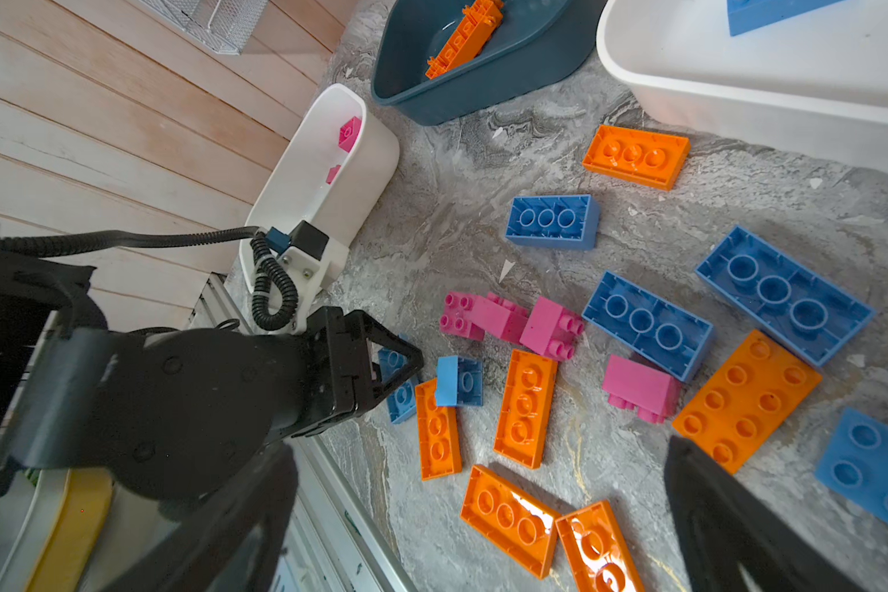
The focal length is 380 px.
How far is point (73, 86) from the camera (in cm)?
54.9
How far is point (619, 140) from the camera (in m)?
0.277
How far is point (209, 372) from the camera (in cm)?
15.1
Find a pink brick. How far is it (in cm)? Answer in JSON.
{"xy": [642, 388], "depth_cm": 19.8}
